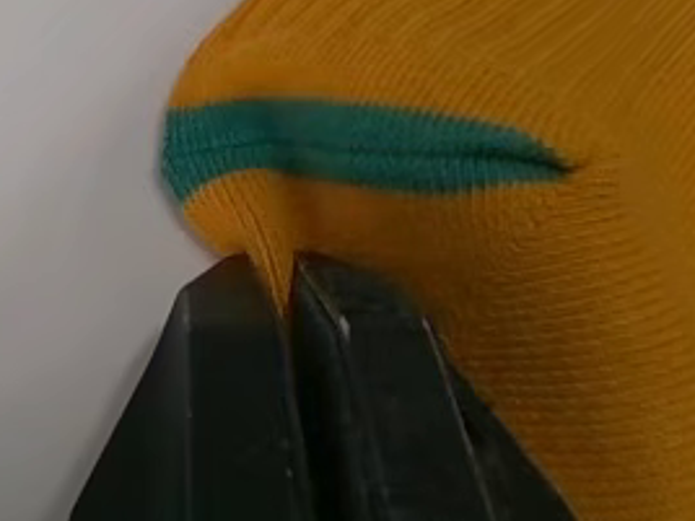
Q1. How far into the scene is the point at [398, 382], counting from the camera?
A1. 7.2 cm or so.

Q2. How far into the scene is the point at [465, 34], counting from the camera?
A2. 10.7 cm or so.

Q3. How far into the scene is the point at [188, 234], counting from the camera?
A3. 10.0 cm or so.

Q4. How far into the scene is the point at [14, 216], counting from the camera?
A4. 10.1 cm or so.

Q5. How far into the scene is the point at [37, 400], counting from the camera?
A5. 9.4 cm or so.

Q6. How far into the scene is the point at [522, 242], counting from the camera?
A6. 9.1 cm or so.

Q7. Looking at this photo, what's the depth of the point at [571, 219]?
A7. Close to 9.2 cm.

